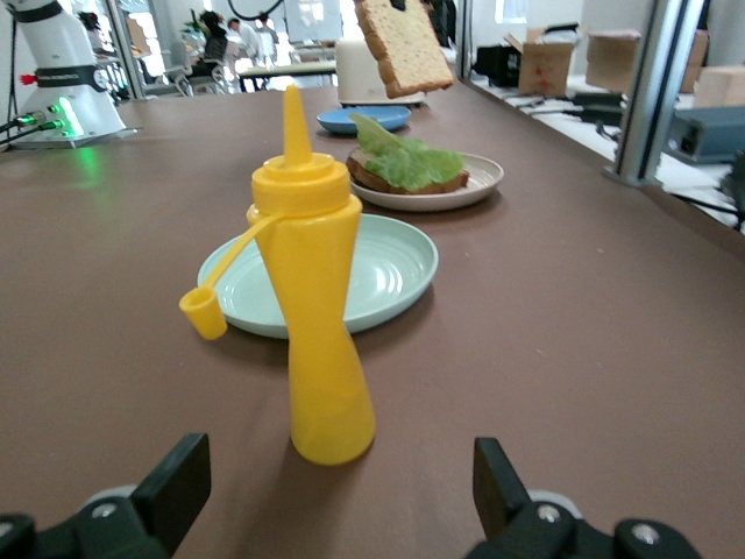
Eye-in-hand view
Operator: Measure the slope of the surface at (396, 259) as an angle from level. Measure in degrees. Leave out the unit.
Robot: 9
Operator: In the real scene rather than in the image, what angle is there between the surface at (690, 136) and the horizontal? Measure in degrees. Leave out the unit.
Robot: 87
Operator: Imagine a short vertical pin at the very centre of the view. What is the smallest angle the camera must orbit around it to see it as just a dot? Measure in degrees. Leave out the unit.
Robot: 60
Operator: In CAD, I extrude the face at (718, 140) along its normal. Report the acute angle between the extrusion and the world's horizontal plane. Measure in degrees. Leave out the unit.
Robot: 9
